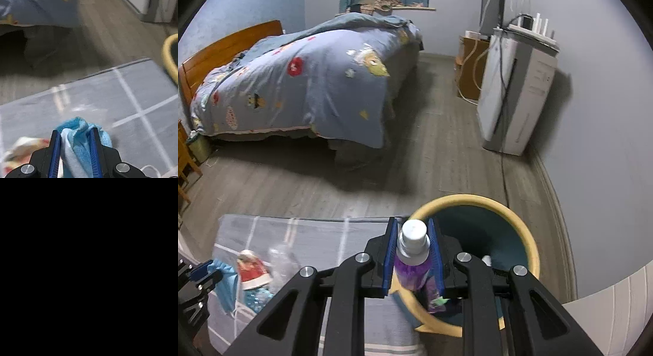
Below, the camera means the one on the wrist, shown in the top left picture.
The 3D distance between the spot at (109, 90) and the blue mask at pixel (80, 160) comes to 0.227 m.
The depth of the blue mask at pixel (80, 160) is 0.113 m.
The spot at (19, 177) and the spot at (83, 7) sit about 1.161 m from each other.
